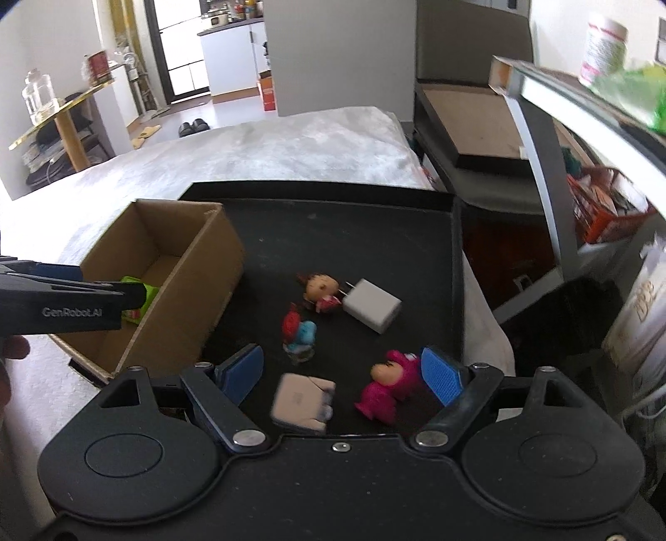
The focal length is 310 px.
white charger position in the image = (372, 306)
measured distance pixel (305, 118) to pixel (220, 83) = 90 in.
Distance (pixel (280, 40), pixel (211, 100)) = 64 in.
pixel (343, 220) compared to the beige block, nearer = The beige block.
pixel (351, 147)-the black tray at pixel (354, 225) closer to camera = The black tray at pixel (354, 225).
